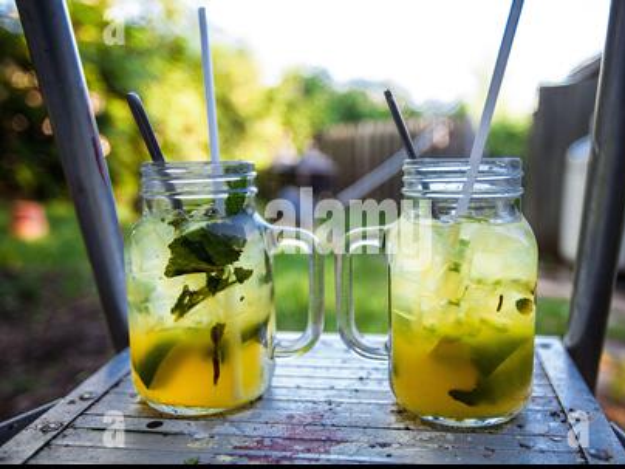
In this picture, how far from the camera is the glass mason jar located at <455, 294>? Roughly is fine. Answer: 0.42 m.
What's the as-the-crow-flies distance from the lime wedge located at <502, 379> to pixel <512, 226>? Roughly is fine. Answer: 0.08 m.
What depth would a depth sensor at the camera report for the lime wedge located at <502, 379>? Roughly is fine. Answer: 0.42 m.
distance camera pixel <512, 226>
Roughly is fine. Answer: 0.43 m.
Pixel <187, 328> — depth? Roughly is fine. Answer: 0.43 m.
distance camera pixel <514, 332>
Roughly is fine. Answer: 0.42 m.
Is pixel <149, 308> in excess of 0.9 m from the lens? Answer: No.
